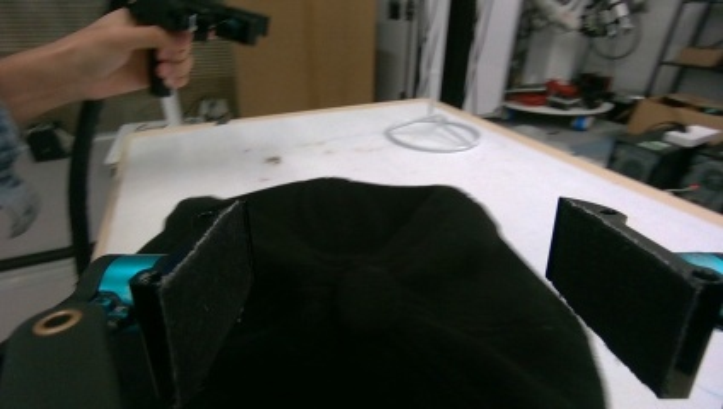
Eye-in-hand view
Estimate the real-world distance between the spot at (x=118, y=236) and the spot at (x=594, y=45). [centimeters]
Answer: 359.5 centimeters
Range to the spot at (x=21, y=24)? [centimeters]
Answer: 197.9 centimeters
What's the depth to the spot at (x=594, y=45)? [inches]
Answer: 115.8 inches
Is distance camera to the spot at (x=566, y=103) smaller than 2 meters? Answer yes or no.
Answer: no
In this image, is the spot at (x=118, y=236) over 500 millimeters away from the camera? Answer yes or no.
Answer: no
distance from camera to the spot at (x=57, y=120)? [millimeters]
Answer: 2723 millimeters
